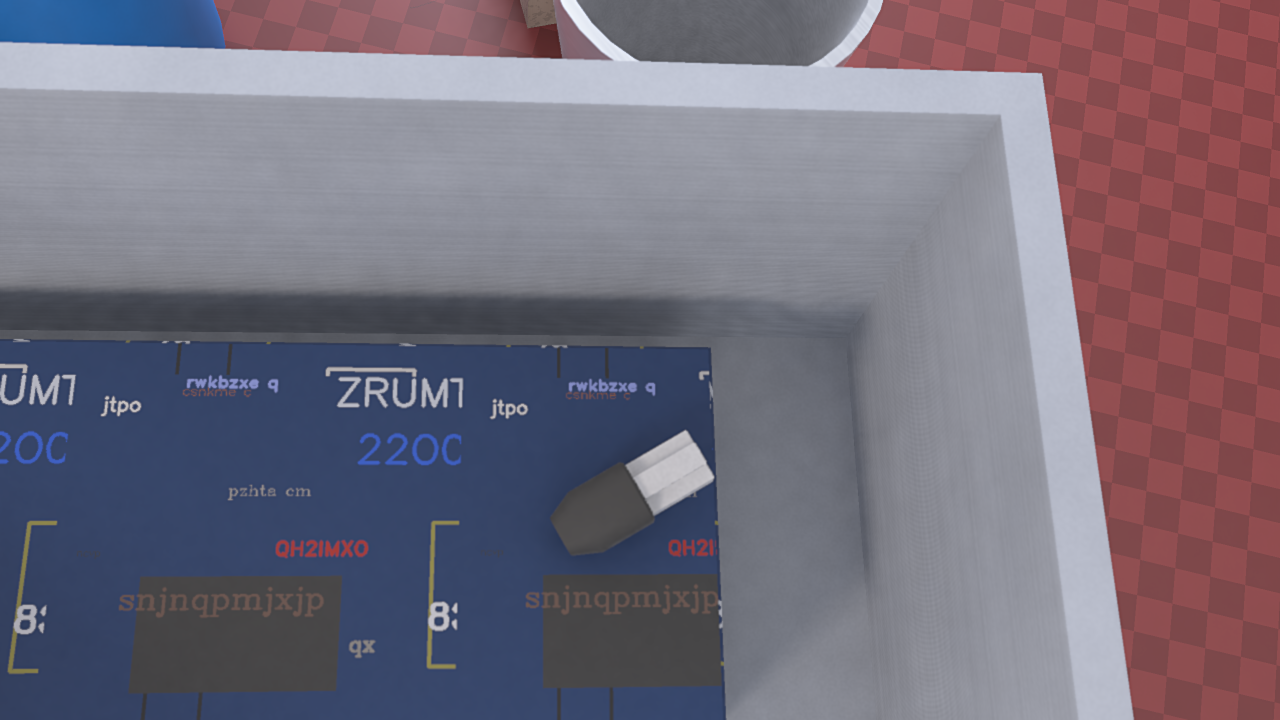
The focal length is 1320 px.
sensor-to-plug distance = 0.271 m.
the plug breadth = 0.014 m.
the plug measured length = 0.034 m.
